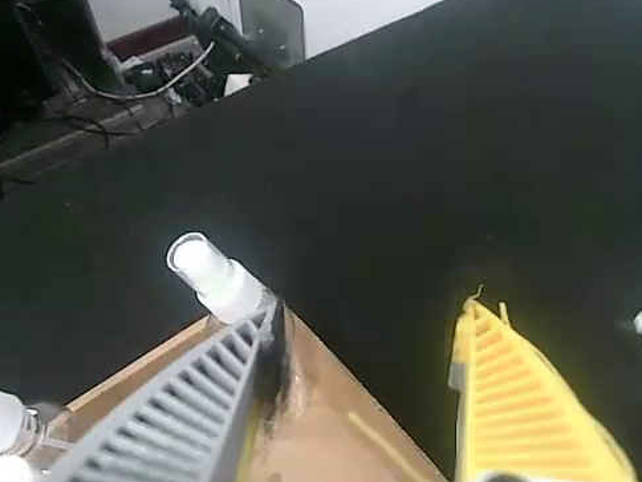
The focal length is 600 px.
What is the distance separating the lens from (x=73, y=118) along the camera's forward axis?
172.5cm

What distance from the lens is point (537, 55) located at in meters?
0.570

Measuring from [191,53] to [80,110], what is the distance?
0.358 metres

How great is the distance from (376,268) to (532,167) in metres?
0.160

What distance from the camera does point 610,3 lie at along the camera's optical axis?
2.024ft

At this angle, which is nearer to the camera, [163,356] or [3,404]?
[3,404]

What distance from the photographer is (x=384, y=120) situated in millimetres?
524

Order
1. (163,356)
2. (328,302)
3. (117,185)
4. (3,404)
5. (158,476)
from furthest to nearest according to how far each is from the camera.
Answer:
(117,185) → (328,302) → (163,356) → (3,404) → (158,476)

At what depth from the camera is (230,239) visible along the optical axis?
0.450 m

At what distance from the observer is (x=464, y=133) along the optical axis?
0.505 meters

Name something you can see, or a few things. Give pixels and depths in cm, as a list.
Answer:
- box floor (333, 453): 34.3 cm

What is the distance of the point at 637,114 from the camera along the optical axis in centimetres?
50.4

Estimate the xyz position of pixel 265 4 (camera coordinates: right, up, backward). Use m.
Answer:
(-0.121, 0.519, -1.308)

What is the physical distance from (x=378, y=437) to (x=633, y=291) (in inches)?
7.76

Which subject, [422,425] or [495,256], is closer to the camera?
[422,425]

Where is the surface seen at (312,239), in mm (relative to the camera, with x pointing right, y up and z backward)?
(-6, 1, -444)

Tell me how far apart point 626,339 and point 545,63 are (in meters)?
0.297

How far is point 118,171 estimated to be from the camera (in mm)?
510
